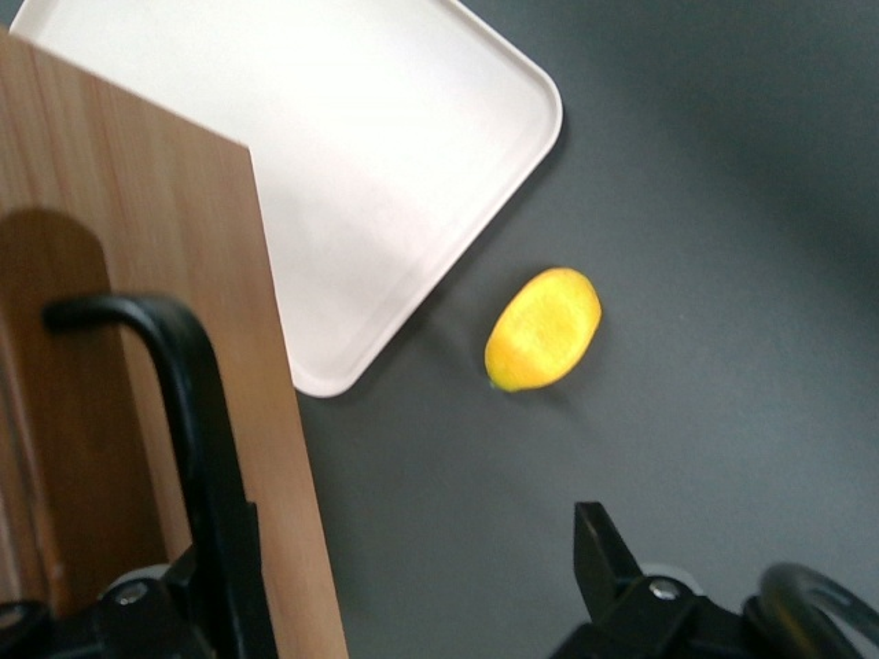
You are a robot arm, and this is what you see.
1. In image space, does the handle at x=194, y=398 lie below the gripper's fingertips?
no
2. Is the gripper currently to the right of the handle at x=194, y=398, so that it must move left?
yes
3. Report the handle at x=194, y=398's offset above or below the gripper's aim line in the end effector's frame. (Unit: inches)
up: 1.8 inches
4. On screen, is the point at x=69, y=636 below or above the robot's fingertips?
below
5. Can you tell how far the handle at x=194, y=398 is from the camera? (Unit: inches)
about 4.3 inches
